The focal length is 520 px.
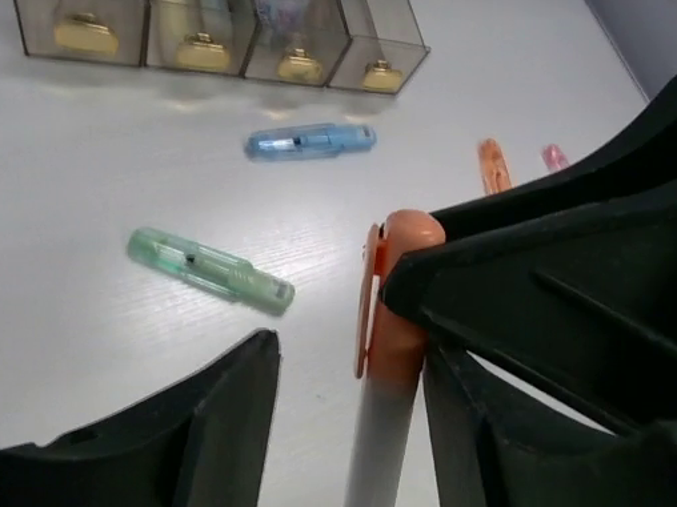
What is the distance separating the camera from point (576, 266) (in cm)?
11.9

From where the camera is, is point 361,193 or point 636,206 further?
point 361,193

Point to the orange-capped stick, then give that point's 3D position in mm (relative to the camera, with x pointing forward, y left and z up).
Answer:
(391,341), at (133, -14, -23)

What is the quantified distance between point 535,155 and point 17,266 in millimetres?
502

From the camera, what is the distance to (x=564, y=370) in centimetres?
12.4

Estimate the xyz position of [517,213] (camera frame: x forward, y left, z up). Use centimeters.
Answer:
(14.9, -5.2, 1.2)

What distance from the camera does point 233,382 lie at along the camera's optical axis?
0.103 metres

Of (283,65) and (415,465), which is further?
(283,65)

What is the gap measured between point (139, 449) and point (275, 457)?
0.991ft

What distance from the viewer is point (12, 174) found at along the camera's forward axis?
35.3 centimetres

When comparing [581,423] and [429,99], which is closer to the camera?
[581,423]

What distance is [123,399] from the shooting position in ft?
1.064

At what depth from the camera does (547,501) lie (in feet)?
0.161

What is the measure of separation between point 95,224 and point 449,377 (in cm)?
32.2

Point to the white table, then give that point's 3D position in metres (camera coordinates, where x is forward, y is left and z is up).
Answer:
(59,288), at (0.336, 0.175, -0.022)

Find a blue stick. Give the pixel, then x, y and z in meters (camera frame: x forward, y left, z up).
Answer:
(311, 140), at (0.450, 0.023, 0.095)

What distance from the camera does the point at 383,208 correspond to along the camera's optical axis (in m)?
0.465

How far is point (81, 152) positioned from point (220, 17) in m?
0.138

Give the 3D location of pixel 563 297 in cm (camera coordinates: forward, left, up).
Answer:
(12.0, -5.3, -1.0)

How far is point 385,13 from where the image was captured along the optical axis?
0.534 meters

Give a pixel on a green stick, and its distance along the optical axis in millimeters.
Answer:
[209, 268], 378 millimeters
